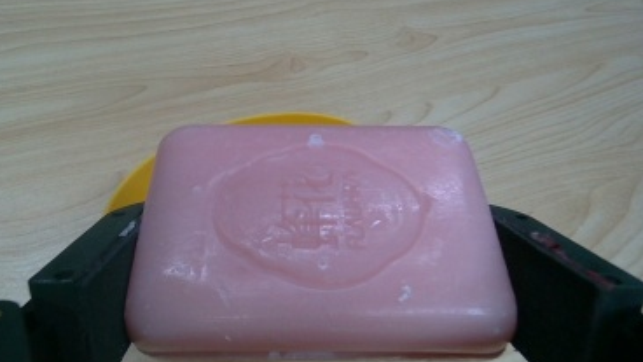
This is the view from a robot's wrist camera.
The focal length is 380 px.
distance from camera to the pink soap bar ... 7.6 cm
width (the pink soap bar) ... 5.1 cm
longest extent of the pink soap bar ... 7.5 cm
